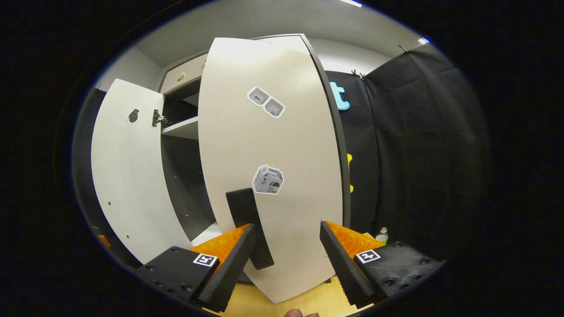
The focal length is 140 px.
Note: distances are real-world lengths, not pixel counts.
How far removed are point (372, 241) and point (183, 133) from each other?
1.736 ft

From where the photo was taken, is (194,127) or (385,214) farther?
(385,214)

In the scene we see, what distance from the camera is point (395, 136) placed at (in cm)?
74.3

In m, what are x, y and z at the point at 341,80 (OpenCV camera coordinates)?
(0.489, -0.776, 0.922)

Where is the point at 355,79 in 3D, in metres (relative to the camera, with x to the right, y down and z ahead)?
(0.649, -0.838, 0.925)

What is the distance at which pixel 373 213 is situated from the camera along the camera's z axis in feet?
3.129

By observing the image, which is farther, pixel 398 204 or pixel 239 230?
pixel 398 204

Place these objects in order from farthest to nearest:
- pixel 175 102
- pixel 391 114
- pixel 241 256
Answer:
pixel 391 114 > pixel 175 102 > pixel 241 256

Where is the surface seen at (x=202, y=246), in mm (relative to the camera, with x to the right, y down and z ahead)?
(-65, 77, 79)

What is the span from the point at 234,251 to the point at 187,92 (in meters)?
0.514

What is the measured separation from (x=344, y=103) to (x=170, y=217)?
1209 mm

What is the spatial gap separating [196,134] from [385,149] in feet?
3.825

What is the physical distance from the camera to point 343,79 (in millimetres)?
923

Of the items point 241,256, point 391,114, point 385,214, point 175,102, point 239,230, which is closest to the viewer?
point 241,256

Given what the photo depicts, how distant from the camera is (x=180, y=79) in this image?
26.9cm

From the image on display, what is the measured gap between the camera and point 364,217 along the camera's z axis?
95.5 cm

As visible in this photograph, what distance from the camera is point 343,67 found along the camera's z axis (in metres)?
0.949

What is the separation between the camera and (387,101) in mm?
728

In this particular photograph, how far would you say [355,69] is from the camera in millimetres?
946

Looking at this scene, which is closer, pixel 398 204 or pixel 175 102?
pixel 175 102

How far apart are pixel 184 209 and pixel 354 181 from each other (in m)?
1.042

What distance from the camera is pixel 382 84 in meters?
0.712

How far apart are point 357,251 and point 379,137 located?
1117mm
